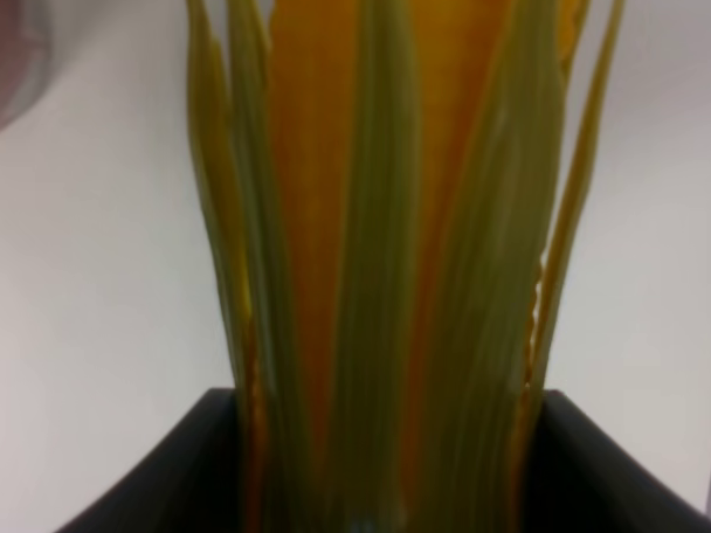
Question: With the surface at [168, 99] as zero, what's the depth of the surface at [630, 209], in cm?
Answer: 5.4

Question: depth of the surface at [621, 505]
Give it in cm.
Answer: 8.3

Question: Find the difference in distance from the camera, the surface at [676, 362] versus the surface at [183, 200]. Give it in cm.
Answer: 6.7

